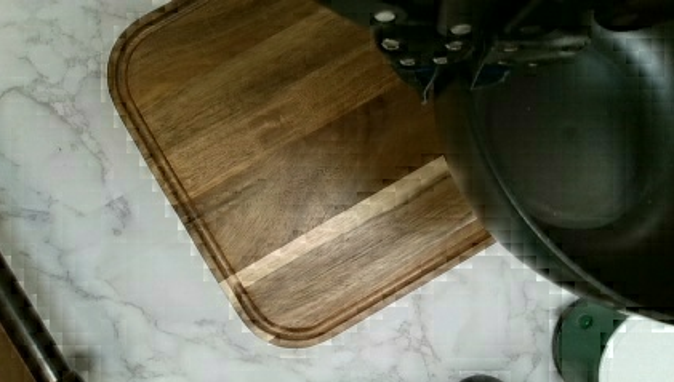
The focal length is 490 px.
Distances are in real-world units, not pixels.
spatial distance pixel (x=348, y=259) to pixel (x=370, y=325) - 2.6 inches.
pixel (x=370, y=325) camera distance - 17.4 inches.
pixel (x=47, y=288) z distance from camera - 16.8 inches.
